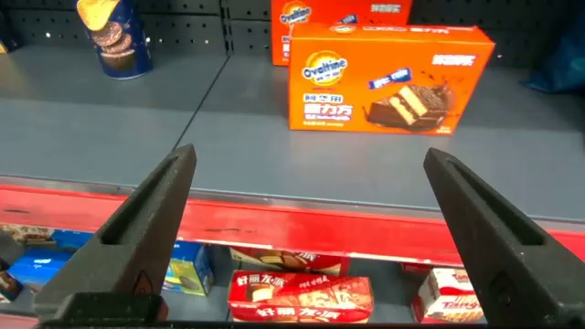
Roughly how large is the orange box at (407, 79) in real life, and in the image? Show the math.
Physical size ≈ 16.7 cm
Edges: (289, 77), (477, 81)
Apparent size = sqrt((477 - 289)^2 + (81 - 77)^2) = 188 px
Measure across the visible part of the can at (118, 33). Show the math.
Physical size ≈ 6.3 cm
Edges: (94, 44), (140, 24)
Apparent size = sqrt((140 - 94)^2 + (44 - 24)^2) = 50 px
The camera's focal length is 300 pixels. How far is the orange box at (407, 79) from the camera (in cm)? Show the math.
Distance from the camera = focal length * physical size / apparent size = 300 * 16.7 / 188 = 26.6 cm
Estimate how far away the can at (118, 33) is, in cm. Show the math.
Distance from the camera = focal length * physical size / apparent size = 300 * 6.3 / 50 = 37.8 cm
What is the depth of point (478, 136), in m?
0.31
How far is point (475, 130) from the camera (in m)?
0.31
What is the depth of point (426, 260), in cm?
24.9
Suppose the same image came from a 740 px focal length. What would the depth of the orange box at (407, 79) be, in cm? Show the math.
Distance from the camera = focal length * physical size / apparent size = 740 * 16.7 / 188 = 65.7 cm
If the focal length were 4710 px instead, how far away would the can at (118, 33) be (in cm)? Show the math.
Distance from the camera = focal length * physical size / apparent size = 4710 * 6.3 / 50 = 593.5 cm
